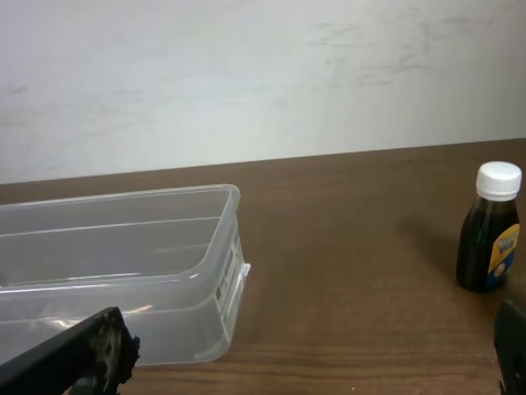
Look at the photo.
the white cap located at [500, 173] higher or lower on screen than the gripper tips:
higher
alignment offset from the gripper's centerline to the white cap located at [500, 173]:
15.4cm to the right / 2.5cm down
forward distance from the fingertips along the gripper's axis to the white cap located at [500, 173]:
18.1cm
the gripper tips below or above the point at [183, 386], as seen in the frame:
above
